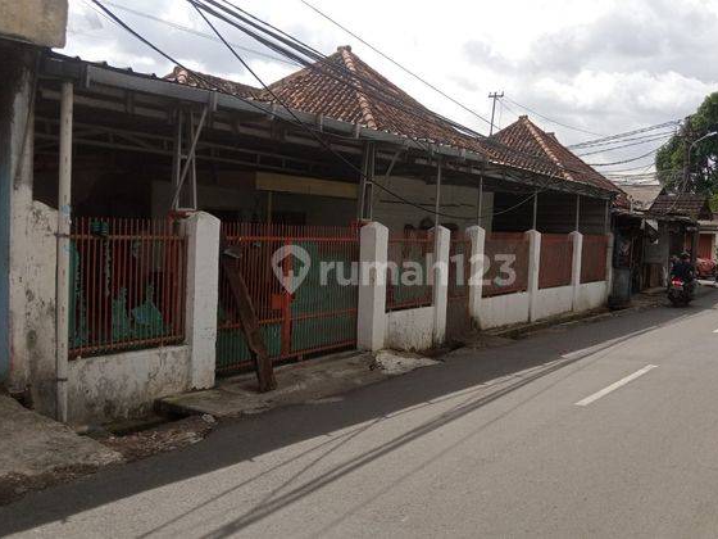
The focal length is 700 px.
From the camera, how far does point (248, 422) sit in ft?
22.7

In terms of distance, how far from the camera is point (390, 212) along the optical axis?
53.6 feet

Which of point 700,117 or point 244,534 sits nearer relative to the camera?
point 244,534

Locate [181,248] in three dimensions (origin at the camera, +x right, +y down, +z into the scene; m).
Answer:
(-2.00, -0.24, 7.97)

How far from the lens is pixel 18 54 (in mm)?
6262

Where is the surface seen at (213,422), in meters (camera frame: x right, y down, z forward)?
(-1.43, 1.51, 6.94)

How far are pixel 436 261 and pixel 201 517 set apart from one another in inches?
334

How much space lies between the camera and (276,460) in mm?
5626

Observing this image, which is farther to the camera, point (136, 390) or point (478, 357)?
point (478, 357)

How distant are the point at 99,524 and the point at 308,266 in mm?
5750

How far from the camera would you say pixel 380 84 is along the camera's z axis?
18416 millimetres

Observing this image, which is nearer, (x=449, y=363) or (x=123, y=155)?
(x=449, y=363)

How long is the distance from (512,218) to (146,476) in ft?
58.4

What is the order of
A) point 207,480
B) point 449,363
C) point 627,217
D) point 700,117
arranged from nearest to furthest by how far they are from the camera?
point 207,480
point 449,363
point 627,217
point 700,117

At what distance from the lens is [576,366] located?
398 inches

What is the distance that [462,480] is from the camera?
500 cm

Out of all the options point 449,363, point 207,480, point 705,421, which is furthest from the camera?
point 449,363

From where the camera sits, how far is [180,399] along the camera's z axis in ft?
24.8

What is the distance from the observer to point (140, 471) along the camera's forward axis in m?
5.41

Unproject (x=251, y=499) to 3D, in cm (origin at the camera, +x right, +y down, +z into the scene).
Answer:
(-72, 154, 471)

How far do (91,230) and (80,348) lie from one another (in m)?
1.18

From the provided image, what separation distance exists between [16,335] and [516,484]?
15.0ft

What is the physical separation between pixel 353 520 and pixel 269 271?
528 centimetres
